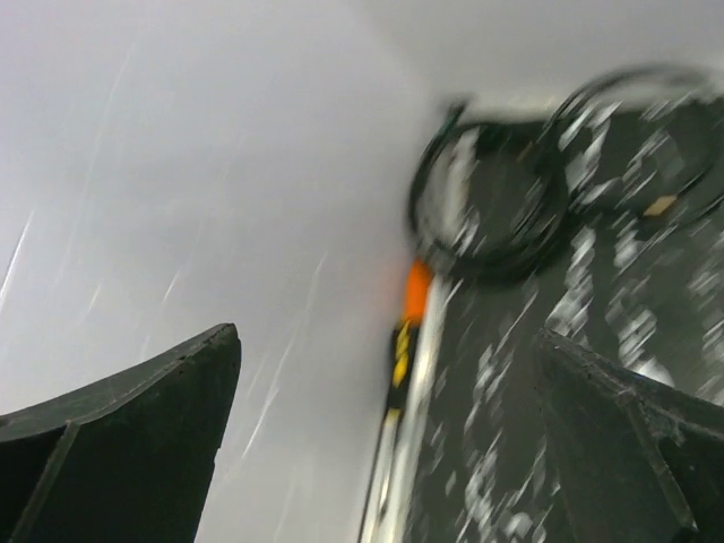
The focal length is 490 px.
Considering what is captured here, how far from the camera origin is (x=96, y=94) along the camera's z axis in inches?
10.18

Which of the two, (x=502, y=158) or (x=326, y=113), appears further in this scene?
(x=502, y=158)

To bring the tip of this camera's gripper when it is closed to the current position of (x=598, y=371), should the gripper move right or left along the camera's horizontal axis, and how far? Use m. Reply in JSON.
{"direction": "right", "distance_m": 0.043}

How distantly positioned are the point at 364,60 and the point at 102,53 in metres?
0.237

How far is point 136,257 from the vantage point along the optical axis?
0.283 m

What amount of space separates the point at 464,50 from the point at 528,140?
0.104 m

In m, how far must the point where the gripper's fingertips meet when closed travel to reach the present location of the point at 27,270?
0.190

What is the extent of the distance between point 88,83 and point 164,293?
0.390ft

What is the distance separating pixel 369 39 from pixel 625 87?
232 millimetres

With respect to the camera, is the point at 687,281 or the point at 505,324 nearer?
the point at 687,281

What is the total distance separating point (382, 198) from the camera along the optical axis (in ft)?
1.578

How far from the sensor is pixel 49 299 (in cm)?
24.8

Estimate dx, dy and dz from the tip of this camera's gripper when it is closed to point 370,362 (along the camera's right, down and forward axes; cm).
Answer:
(0.2, 7.1, 33.7)

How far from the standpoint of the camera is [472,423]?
1.359 ft

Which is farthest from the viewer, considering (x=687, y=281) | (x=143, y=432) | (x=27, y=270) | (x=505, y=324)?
(x=505, y=324)

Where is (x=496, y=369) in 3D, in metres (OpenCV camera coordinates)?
(0.116, 0.084, 0.415)

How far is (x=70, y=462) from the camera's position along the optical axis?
0.073m

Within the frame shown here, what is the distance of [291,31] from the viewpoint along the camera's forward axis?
1.194 feet

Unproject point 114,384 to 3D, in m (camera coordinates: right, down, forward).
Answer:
(-0.048, 0.022, 0.098)

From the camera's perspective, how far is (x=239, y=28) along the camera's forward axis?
326mm

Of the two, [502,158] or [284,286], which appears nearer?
[284,286]

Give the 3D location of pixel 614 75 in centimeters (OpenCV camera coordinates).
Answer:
(22.7, -17.6, 42.4)

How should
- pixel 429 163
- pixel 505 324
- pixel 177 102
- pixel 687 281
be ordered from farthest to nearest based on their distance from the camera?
1. pixel 429 163
2. pixel 505 324
3. pixel 687 281
4. pixel 177 102

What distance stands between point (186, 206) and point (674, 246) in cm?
35.5

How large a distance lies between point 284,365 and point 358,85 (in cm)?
24.9

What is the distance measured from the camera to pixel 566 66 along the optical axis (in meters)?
0.434

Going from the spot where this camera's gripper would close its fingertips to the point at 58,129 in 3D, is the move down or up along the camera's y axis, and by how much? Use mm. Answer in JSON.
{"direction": "up", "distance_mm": 88}
